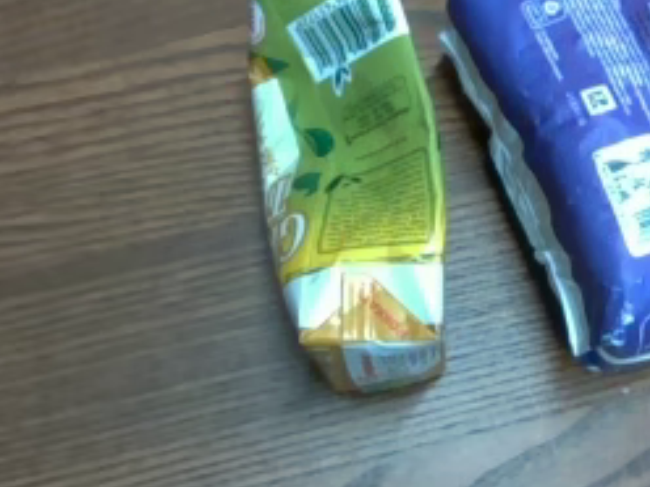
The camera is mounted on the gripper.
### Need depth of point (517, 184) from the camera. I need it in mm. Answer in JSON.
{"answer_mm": 262}

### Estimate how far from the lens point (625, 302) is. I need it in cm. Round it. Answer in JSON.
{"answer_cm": 22}

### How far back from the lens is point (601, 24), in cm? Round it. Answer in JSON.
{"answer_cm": 24}

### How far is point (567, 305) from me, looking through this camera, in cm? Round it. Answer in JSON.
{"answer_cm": 25}

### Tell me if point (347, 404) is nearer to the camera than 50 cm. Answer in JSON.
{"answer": true}

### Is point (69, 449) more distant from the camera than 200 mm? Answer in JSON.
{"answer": true}

